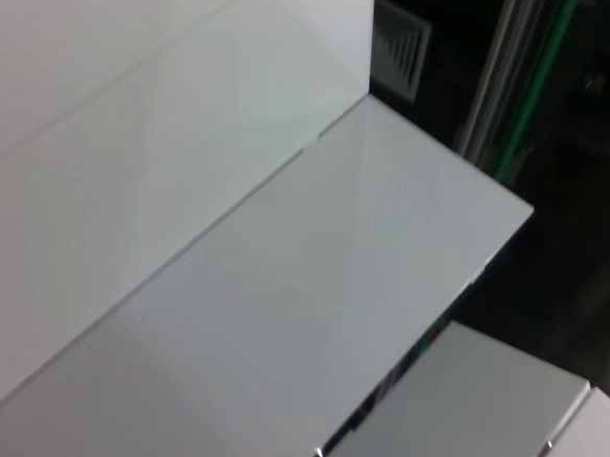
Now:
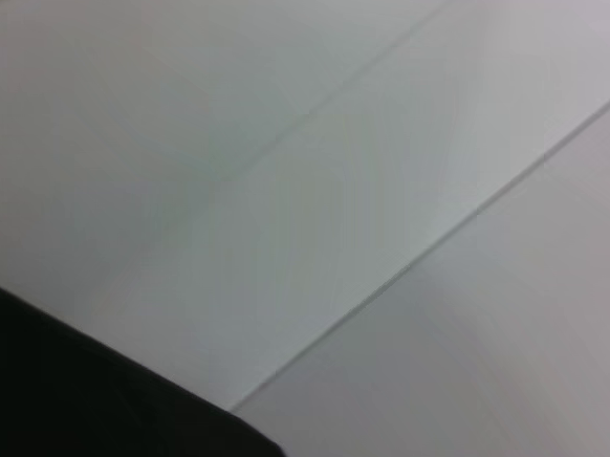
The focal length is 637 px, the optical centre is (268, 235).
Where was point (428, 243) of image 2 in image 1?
[118, 294]
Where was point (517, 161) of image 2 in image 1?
[194, 221]
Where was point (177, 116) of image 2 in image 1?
out of view
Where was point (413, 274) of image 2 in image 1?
[106, 323]
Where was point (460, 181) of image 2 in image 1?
[142, 238]
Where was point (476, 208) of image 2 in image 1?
[162, 261]
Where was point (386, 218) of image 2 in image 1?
[70, 271]
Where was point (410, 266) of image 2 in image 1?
[103, 316]
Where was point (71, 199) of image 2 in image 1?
out of view
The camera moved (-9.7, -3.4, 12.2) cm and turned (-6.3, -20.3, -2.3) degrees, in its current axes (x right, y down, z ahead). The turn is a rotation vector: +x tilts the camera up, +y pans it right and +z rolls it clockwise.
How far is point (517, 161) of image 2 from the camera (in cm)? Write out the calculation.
Match in image 1: (194, 221)
Lens distortion: small
With the camera's turn undone = (194, 221) rotated by (6.3, 20.3, 2.3) degrees = (426, 150)
Parallax in x = 426 - 517 = -91 px
Pixels from centre = 426 - 268 = 158 px
Depth = (focal length * move right - pixels from centre * move ahead) / parallax = (637 * (-9.7) - 158 * 12.2) / (-91) = (-6178.9 - 1927.6) / (-91) = -8106.5 / (-91) = 89.1 cm
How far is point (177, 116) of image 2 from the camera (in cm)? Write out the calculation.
Match in image 1: out of view, so can't triangulate
Estimated depth ≈ 51.9 cm
